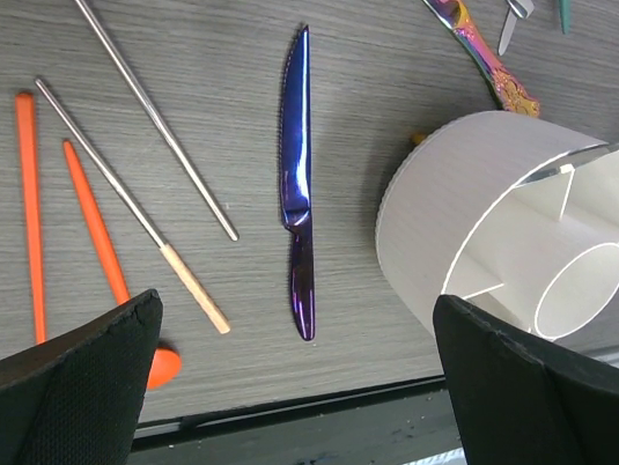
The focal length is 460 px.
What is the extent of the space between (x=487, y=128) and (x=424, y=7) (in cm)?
7.8

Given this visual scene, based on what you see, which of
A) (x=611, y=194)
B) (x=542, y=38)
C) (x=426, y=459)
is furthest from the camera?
(x=426, y=459)

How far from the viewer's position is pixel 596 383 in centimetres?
7.1

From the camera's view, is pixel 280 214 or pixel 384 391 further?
pixel 384 391

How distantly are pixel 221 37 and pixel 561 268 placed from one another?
0.203 meters

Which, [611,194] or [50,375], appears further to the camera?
[611,194]

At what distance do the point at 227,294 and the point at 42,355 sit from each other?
0.210 meters

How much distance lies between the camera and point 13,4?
189 millimetres

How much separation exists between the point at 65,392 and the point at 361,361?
32.5 cm

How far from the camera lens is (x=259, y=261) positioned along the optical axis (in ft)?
0.977

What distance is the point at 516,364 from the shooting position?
0.301 ft

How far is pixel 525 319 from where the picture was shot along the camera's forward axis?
238 millimetres

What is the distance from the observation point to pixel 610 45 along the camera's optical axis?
1.064 feet

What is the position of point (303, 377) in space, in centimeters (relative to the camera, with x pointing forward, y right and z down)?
(36.9, -0.5, 11.9)

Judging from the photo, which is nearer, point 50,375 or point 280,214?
point 50,375

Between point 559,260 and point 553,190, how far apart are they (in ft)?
0.129

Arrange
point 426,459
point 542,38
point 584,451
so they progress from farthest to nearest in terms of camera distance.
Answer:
point 426,459, point 542,38, point 584,451

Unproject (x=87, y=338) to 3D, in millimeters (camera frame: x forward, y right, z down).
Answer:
(101, -50, 24)

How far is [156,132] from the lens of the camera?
0.772ft

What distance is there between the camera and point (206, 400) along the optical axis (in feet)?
1.112

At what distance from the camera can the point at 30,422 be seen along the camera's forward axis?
0.076 metres

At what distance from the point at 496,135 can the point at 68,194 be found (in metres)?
0.226

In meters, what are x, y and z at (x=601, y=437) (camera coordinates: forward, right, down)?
(0.066, 0.044, 0.031)
